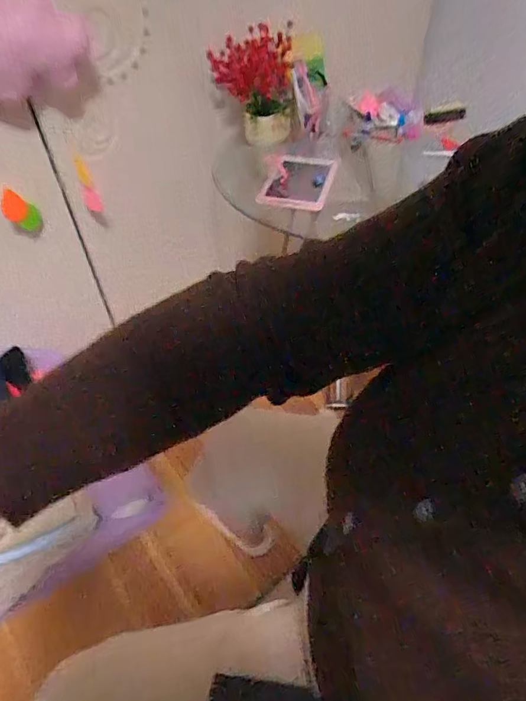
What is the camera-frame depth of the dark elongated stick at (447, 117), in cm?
105.5
